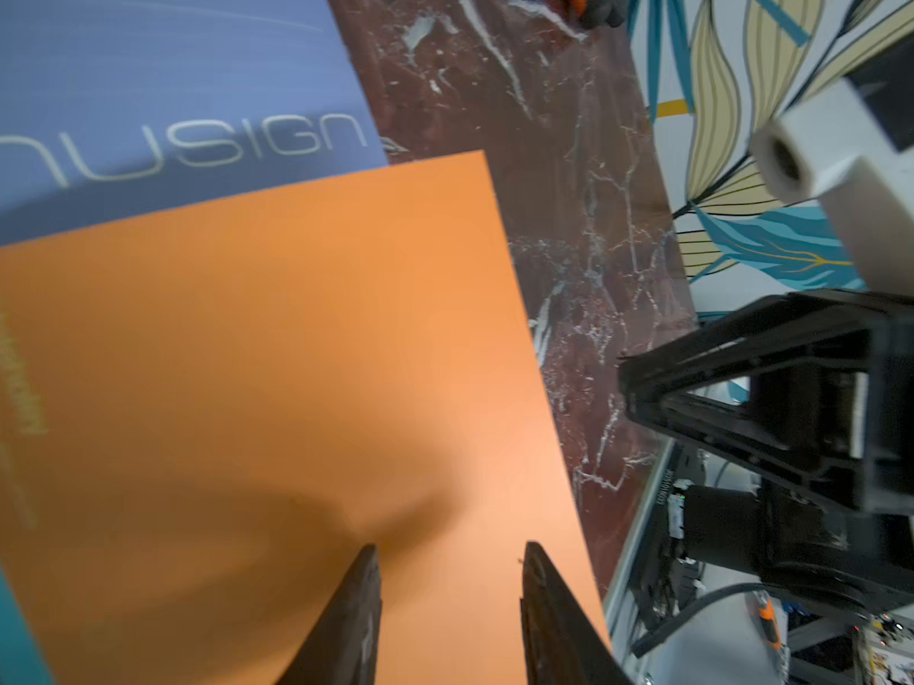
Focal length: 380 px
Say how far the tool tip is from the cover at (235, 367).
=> Around 69 mm
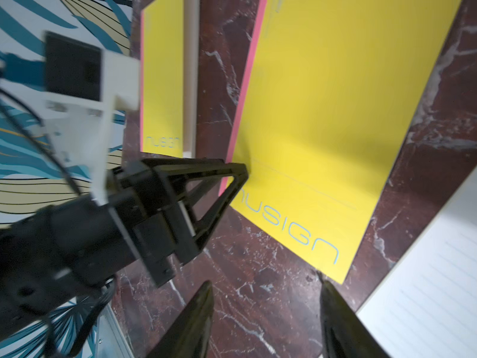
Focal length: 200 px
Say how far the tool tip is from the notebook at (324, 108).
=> Around 126 mm
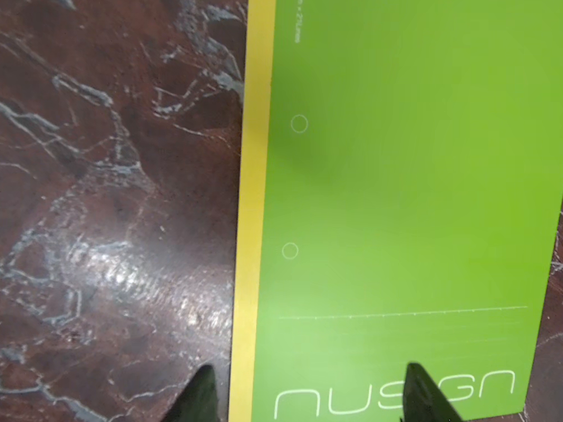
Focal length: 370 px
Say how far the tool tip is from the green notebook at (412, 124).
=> Around 102 mm
